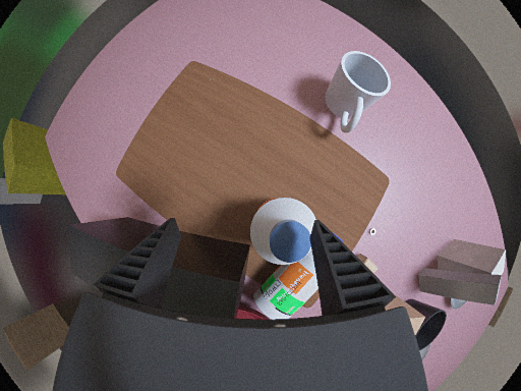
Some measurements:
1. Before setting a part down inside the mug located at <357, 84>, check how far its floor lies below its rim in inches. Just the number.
3
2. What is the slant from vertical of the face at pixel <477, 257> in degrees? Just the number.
0
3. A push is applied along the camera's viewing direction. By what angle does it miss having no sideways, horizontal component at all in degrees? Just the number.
1
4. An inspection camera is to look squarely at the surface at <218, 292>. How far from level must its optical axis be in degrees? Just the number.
90
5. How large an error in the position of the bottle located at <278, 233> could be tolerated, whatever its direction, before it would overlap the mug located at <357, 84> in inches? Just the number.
5
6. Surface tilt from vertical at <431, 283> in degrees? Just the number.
17
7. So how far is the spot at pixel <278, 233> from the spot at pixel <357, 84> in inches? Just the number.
11
